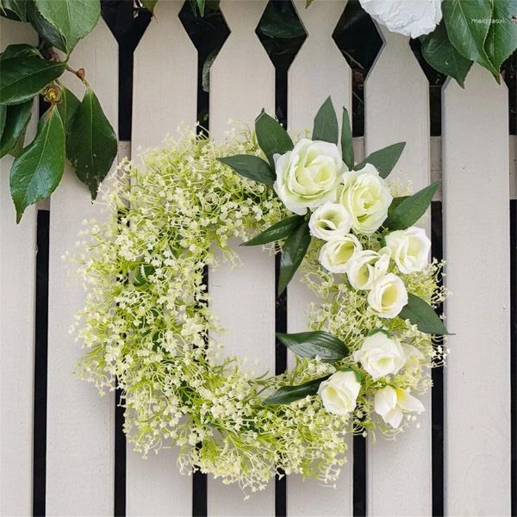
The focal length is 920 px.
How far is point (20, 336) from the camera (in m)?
1.08
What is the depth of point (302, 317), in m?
1.08
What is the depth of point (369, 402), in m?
1.05
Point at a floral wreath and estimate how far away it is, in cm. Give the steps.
Location: (337, 266)
Opposite edges: (78, 366), (426, 239)
Apparent size = √((426 − 78)² + (366 − 239)²) = 370 px
Actual size ≈ 41.4 cm
Depth = focal length × actual size ÷ apparent size = 920 × 41.4 ÷ 370 = 102.9 cm
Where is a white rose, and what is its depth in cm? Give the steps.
Location: (308, 175)
Opposite edges: (283, 203), (334, 144)
Apparent size = √((334 − 283)² + (203 − 144)²) = 78 px
Actual size ≈ 8.3 cm
Depth = focal length × actual size ÷ apparent size = 920 × 8.3 ÷ 78 = 97.9 cm
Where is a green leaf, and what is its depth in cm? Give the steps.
Location: (39, 164)
Opposite edges: (16, 221), (59, 112)
Apparent size = √((59 − 16)² + (221 − 112)²) = 117 px
Actual size ≈ 12.9 cm
Depth = focal length × actual size ÷ apparent size = 920 × 12.9 ÷ 117 = 101.4 cm
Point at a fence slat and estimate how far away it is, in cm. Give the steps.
Location: (67, 295)
Opposite edges: (71, 513), (98, 23)
Apparent size = √((98 − 71)² + (513 − 23)²) = 491 px
Actual size ≈ 57.8 cm
Depth = focal length × actual size ÷ apparent size = 920 × 57.8 ÷ 491 = 108.3 cm
